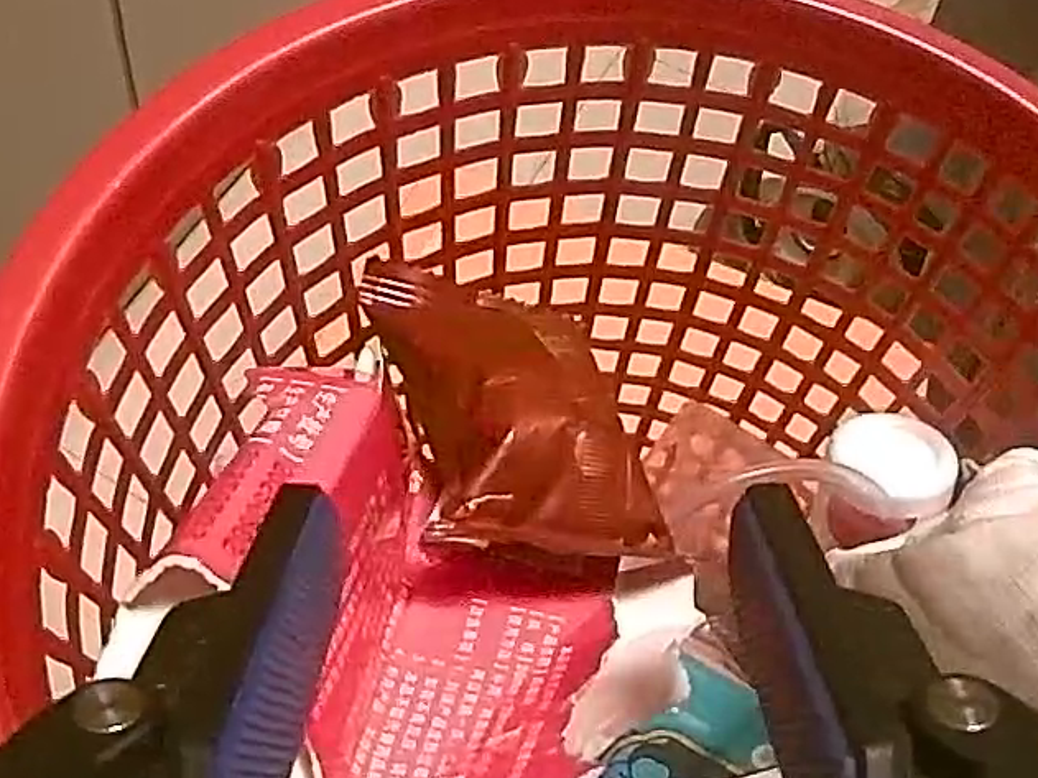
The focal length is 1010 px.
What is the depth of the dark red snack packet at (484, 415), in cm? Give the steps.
Physical span ≈ 3.6 cm
Edge pixels: (416, 435), (607, 381)
Span in pixels = √((607 - 416)² + (435 - 381)²) = 198 px
Distance from the camera = focal length × physical span / span in pixels = 1010 × 3.6 / 198 = 18.4 cm
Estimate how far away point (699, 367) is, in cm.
23.5
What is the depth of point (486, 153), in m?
0.196
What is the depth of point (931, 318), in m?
0.211
